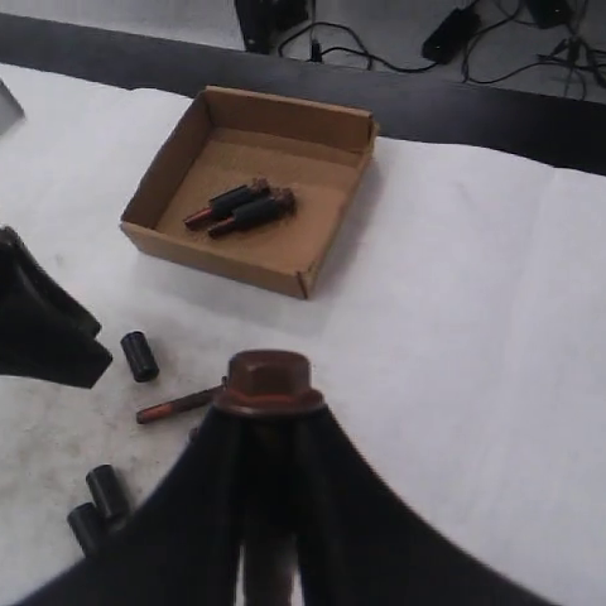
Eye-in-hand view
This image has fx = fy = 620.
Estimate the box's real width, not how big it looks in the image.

16.3cm.

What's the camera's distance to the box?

50.8cm.

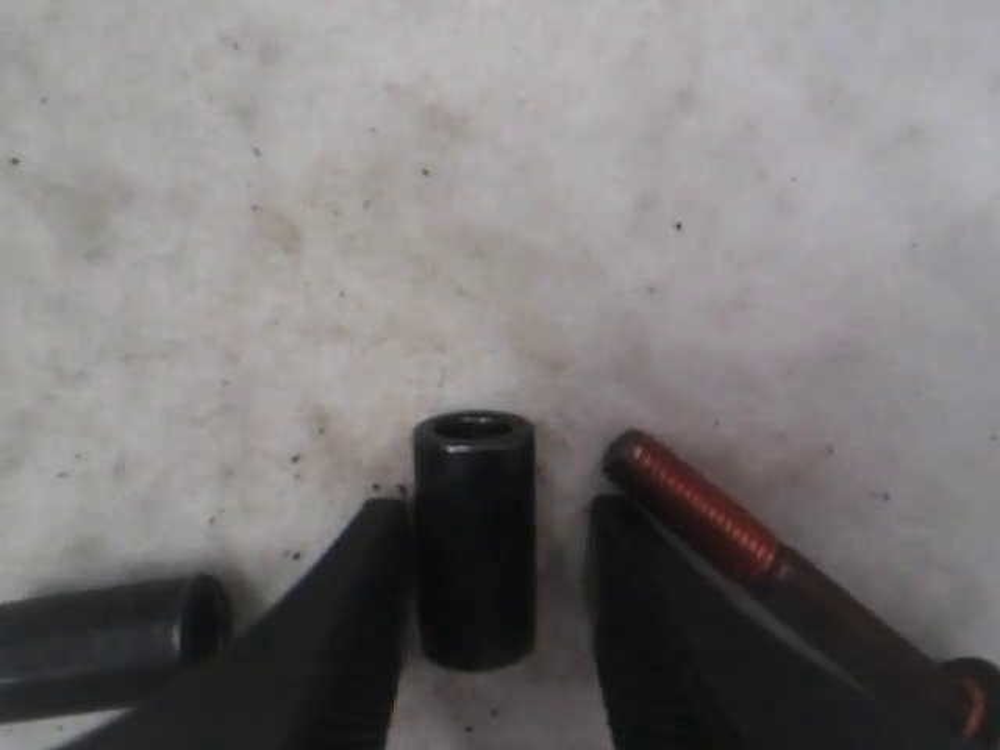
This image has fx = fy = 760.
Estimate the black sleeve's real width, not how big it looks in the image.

1.7cm.

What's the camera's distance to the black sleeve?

10.7cm.

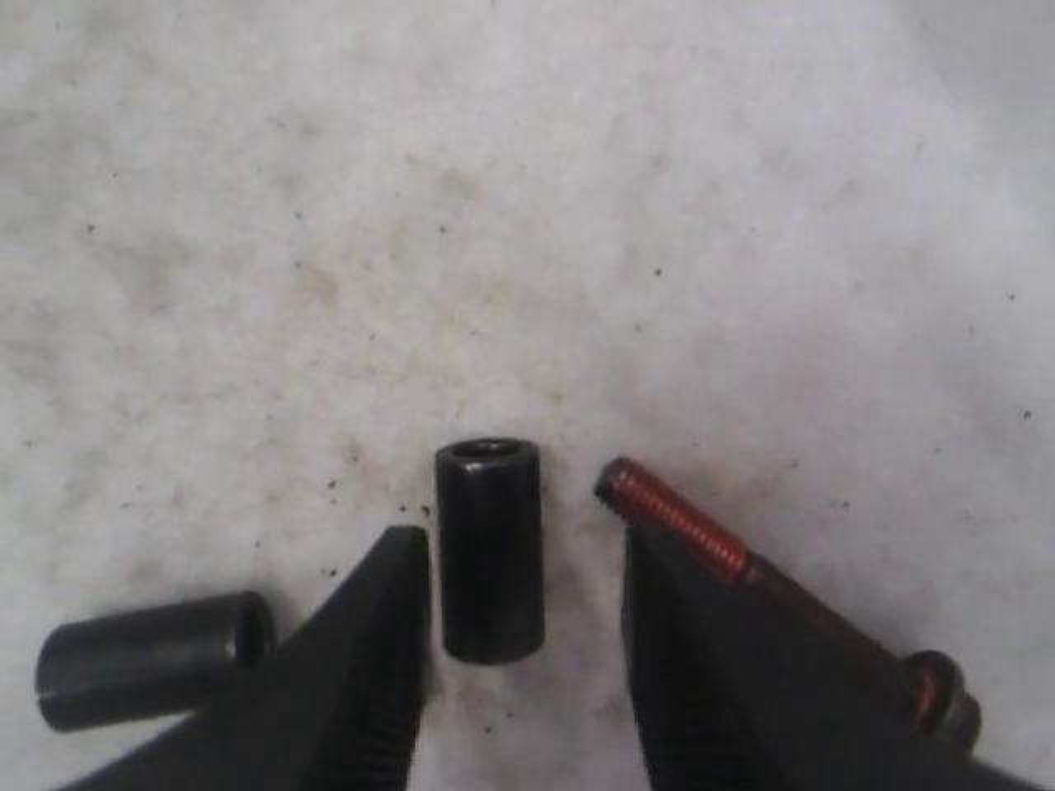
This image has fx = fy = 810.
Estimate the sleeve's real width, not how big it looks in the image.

1.7cm.

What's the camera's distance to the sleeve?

13.2cm.

